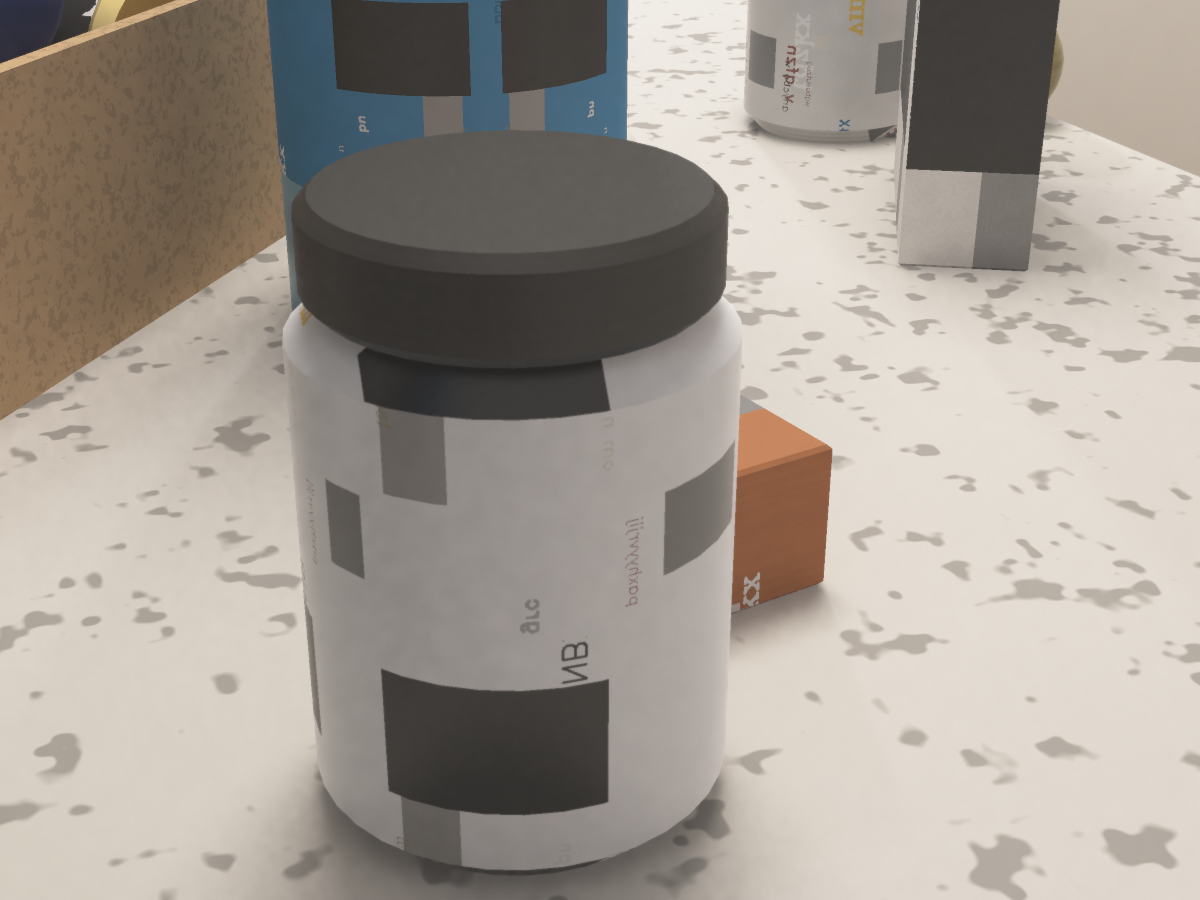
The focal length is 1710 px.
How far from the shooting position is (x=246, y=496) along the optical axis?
355 millimetres

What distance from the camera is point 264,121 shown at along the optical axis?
48.3 cm

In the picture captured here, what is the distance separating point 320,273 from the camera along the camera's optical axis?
0.217 meters

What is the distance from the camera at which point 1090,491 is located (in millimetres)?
359

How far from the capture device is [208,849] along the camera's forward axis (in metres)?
0.254

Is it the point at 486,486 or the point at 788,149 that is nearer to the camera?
the point at 486,486

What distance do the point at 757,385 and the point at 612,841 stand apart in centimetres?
18.3

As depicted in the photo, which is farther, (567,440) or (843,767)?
(843,767)

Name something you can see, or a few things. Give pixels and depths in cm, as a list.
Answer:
- jar (515, 491): 21.4 cm

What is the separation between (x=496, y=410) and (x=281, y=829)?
86 millimetres

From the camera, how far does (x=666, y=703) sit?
23.8 cm

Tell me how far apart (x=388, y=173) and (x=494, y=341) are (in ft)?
0.129

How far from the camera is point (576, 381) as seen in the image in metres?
0.213

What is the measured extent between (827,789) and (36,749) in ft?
0.415

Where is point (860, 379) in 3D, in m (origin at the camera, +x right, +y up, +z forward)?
(0.062, 0.017, 0.411)

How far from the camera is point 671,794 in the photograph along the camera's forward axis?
0.246 metres

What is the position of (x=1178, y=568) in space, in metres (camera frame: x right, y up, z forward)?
(0.111, -0.023, 0.330)

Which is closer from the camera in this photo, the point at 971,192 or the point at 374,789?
the point at 374,789
